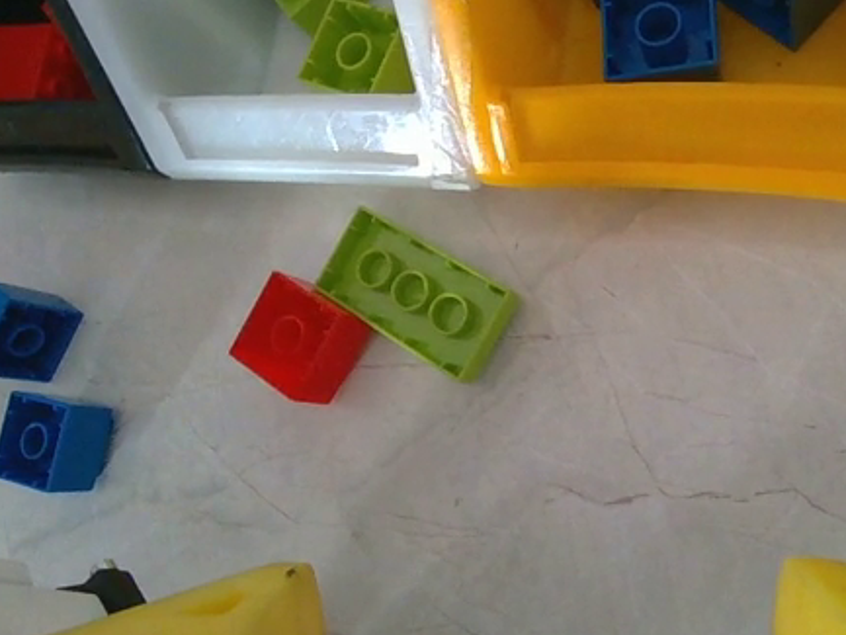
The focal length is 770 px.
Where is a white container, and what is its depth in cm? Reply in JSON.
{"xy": [268, 143], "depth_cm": 24.0}
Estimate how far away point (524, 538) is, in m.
0.227
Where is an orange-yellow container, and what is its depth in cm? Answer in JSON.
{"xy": [698, 163], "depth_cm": 19.4}
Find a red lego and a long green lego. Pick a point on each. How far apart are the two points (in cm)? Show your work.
Red lego: at (301, 338), depth ≈ 24.2 cm
Long green lego: at (417, 292), depth ≈ 24.6 cm
Difference in the image plane ≈ 3.9 cm
Depth difference = 24.6 - 24.2 = 0.4 cm
Distance = √(difference in the image plane² + depth difference²) = √(3.9² + 0.4²) = 3.9 cm
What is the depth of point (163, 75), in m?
0.249
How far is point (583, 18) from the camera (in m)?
0.246
